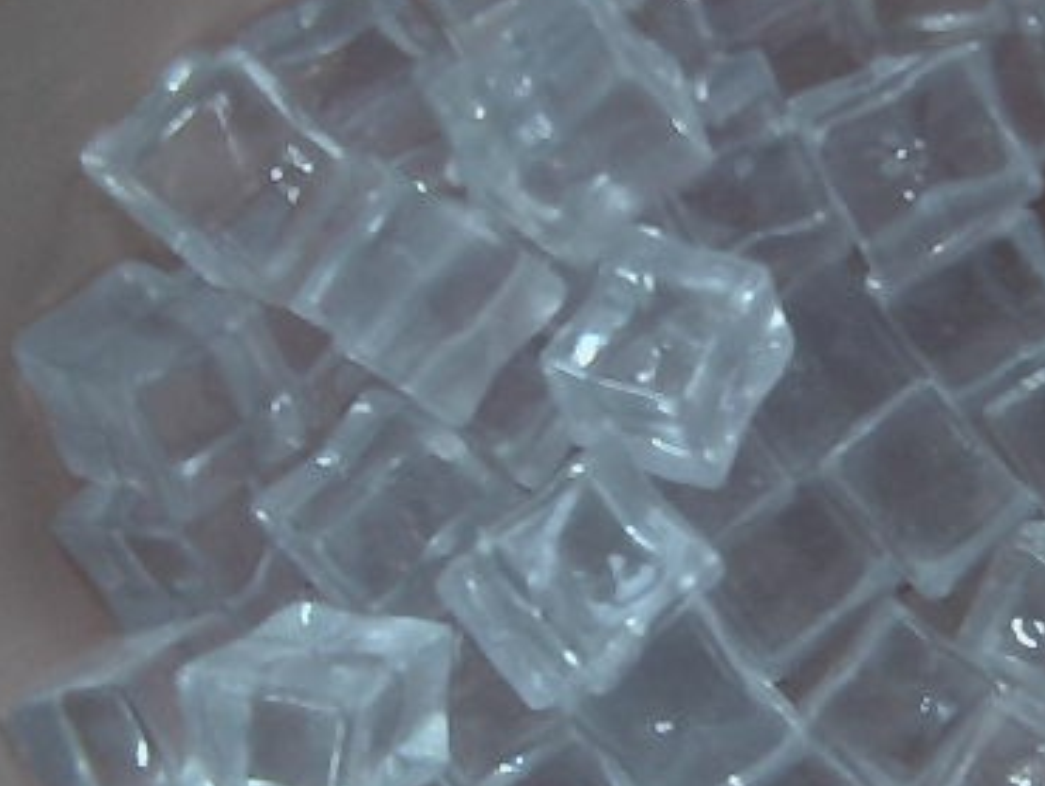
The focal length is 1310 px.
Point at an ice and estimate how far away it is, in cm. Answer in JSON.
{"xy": [670, 354], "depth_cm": 15.7}
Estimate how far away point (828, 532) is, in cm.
17.3
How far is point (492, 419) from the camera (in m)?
0.157
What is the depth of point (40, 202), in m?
0.142
